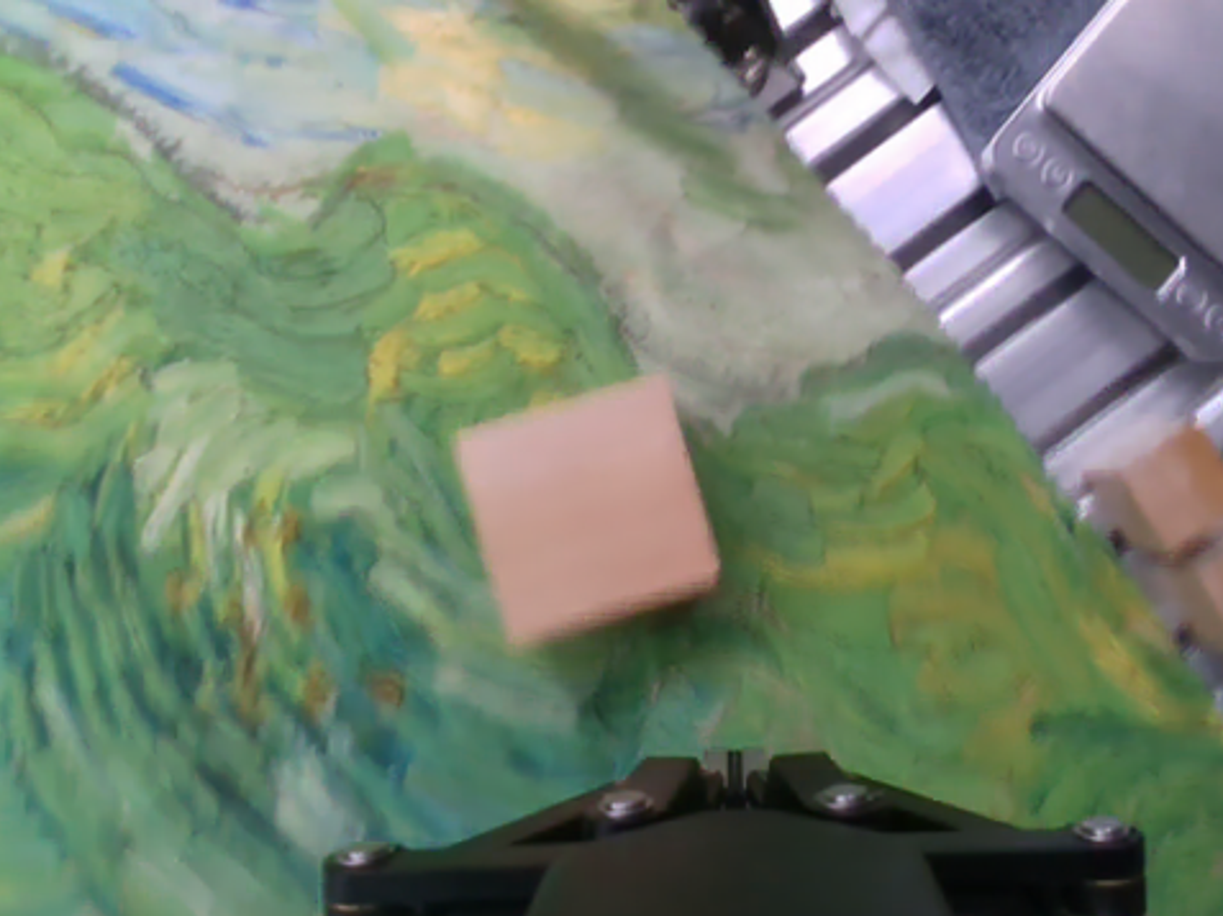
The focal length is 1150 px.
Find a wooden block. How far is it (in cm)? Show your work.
Position in the image: (580, 483)
Endpoints: (481, 542), (695, 480)
Size in the image = √((695 − 481)² + (542 − 480)²) = 223 px
Actual size ≈ 6.0 cm
Depth = focal length × actual size / size in the image = 1150 × 6.0 / 223 = 30.9 cm
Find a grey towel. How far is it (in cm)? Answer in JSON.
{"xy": [990, 42], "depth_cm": 38.2}
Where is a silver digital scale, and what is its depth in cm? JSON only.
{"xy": [1206, 129], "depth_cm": 37.5}
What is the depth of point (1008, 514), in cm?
38.6
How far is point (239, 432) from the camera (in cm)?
36.3
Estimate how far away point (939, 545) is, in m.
0.384
